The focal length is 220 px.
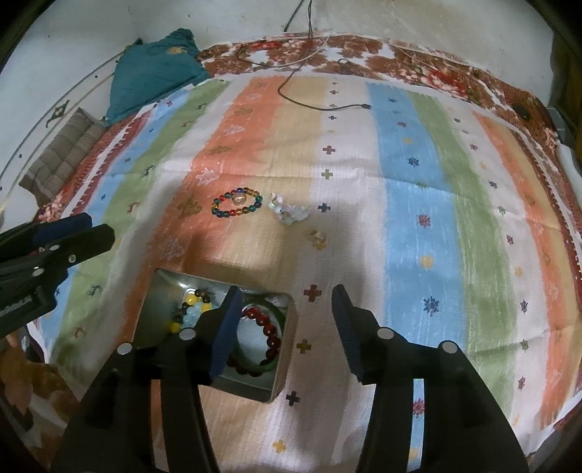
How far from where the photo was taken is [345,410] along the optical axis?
0.530 feet

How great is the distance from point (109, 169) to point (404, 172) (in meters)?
0.624

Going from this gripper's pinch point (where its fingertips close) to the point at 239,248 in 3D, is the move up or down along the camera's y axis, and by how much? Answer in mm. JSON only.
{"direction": "up", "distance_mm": 24}

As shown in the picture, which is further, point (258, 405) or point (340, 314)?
point (258, 405)

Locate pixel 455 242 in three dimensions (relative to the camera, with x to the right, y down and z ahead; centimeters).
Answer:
(22.0, 0.5, 23.9)

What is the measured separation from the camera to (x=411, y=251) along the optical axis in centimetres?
24.1

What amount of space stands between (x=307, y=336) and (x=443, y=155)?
37.4 cm

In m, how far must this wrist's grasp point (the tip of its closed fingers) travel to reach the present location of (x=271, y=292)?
0.046

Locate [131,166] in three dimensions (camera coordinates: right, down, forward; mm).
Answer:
(-348, -158, 381)

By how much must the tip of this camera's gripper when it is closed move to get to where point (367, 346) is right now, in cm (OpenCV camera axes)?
(2.8, 0.3, -5.7)

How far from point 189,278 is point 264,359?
108 mm

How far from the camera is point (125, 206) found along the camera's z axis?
323 mm

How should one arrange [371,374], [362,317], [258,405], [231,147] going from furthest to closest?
[231,147] → [258,405] → [362,317] → [371,374]

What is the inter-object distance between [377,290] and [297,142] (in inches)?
10.35

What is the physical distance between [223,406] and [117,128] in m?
0.795

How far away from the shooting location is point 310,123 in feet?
1.230

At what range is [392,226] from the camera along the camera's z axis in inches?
10.14

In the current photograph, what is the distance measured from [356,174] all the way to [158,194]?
314mm

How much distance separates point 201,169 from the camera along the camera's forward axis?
1.111 feet

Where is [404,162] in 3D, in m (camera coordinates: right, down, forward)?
(0.181, -0.120, 0.307)

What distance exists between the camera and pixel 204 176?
0.330 metres

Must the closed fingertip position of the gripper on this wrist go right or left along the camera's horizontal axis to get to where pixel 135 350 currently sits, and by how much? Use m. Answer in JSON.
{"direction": "left", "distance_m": 0.059}

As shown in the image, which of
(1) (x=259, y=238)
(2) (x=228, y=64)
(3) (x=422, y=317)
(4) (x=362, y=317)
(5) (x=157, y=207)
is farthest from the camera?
(2) (x=228, y=64)

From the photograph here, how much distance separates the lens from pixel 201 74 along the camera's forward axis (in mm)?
564

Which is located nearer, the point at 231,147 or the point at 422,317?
the point at 422,317

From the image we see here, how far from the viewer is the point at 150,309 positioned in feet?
0.589

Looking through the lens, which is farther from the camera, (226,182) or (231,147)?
(231,147)
